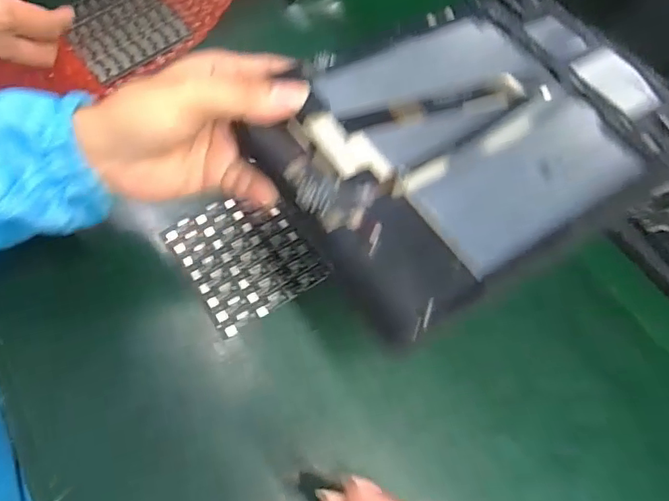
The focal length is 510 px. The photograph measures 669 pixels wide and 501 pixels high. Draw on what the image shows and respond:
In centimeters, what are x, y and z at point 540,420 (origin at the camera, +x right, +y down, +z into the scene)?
(12.2, 10.3, 34.2)

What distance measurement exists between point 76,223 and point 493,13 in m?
0.282

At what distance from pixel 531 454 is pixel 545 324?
8.4cm

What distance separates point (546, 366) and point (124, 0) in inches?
17.94

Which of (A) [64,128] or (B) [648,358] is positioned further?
(B) [648,358]

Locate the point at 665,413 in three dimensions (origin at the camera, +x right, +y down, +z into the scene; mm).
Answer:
(198, 98, 354)

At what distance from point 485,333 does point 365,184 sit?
0.167 metres

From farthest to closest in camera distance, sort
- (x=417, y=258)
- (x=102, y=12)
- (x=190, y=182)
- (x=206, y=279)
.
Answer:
(x=102, y=12) → (x=206, y=279) → (x=190, y=182) → (x=417, y=258)

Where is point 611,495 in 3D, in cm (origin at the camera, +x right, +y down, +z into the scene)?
(15.1, 13.7, 32.2)

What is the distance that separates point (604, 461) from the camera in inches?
13.12

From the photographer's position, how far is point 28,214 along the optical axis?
0.239 metres

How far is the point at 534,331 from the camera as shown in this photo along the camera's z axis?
1.190 feet

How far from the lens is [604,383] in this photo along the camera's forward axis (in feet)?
1.169

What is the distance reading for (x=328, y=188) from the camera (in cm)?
23.5

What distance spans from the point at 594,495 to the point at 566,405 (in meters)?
0.050

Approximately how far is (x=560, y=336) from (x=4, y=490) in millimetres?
420

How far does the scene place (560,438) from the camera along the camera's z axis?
1.107 ft

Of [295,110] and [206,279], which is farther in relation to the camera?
[206,279]

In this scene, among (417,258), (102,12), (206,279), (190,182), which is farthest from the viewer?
(102,12)

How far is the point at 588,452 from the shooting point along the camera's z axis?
335 millimetres

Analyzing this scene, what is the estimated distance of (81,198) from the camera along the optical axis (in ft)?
0.833

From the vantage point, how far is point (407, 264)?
22.5cm
